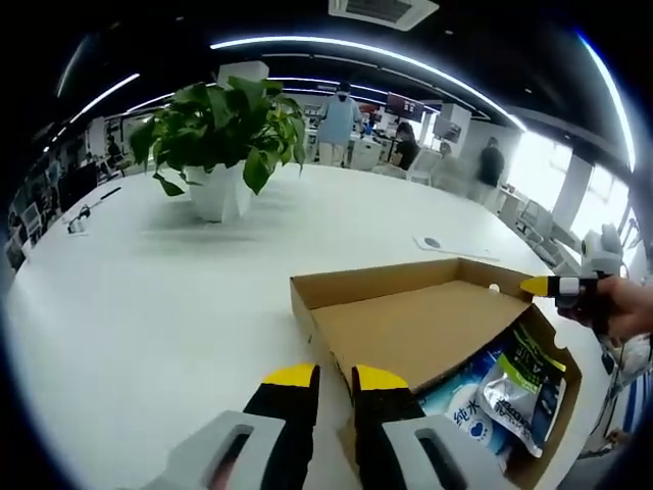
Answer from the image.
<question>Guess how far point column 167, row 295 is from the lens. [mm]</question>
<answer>~231 mm.</answer>
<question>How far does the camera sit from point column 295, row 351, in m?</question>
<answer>~0.217 m.</answer>
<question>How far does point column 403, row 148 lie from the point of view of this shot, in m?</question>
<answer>~2.099 m.</answer>
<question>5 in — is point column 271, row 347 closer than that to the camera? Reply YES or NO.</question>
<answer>NO.</answer>
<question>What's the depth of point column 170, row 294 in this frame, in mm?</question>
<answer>~234 mm.</answer>
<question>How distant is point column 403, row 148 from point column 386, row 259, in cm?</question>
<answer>~227.3 cm.</answer>
